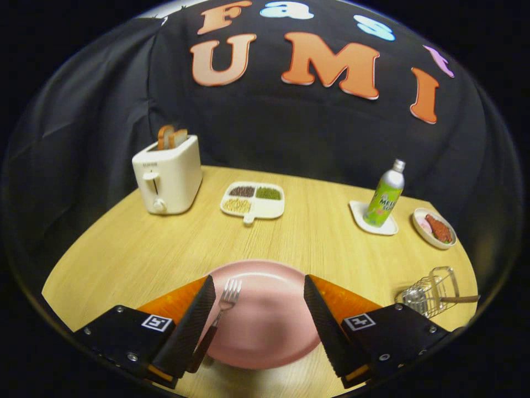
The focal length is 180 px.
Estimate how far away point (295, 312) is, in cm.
22.0
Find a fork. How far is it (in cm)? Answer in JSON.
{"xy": [232, 288], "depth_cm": 25.2}
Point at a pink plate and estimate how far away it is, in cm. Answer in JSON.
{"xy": [267, 336], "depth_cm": 18.5}
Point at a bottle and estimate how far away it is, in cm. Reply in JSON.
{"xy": [390, 188], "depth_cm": 33.3}
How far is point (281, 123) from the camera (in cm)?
60.1
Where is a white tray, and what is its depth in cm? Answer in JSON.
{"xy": [267, 208], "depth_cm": 44.9}
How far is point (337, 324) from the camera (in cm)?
6.8
